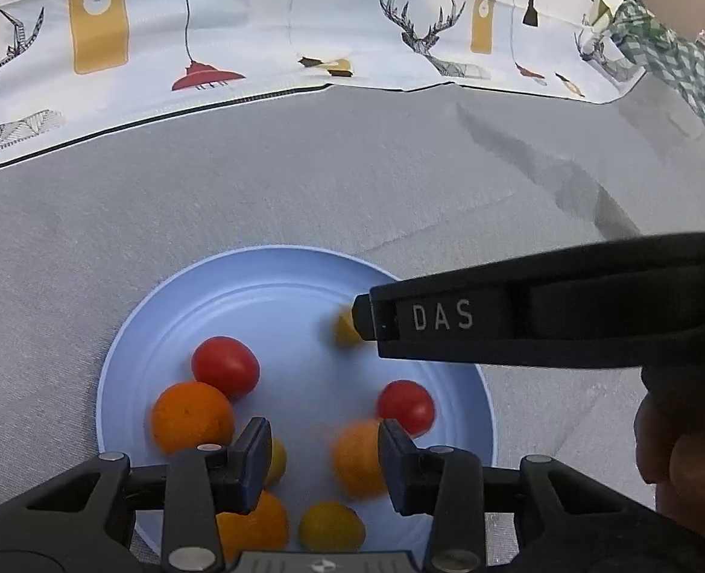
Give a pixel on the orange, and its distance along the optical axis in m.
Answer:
(357, 460), 0.196 m

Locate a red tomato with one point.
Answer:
[224, 367]

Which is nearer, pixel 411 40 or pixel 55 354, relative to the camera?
pixel 55 354

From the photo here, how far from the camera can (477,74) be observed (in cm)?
65.7

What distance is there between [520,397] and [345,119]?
309 mm

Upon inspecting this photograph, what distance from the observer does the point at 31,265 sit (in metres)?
0.24

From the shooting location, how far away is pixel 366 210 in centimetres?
35.1

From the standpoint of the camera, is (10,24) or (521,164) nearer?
(10,24)

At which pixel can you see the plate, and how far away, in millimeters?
(140, 351), 210 millimeters

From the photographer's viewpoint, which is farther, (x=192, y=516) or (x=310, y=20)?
(x=310, y=20)

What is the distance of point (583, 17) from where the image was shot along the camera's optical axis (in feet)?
2.84

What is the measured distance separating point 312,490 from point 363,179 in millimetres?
259

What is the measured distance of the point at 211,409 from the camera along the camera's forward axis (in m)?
0.19

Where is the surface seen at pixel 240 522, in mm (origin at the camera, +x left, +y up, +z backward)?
(44, -93, -156)

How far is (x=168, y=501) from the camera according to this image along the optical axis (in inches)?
2.86

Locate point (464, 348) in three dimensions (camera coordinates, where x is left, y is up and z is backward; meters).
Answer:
(-0.024, -0.013, -0.092)

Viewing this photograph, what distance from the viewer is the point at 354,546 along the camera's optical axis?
176 mm

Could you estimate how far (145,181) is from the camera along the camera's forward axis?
0.31 meters

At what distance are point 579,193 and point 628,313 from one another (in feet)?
1.53

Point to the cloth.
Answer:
(7, 291)

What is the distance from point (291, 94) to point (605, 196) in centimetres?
36.1
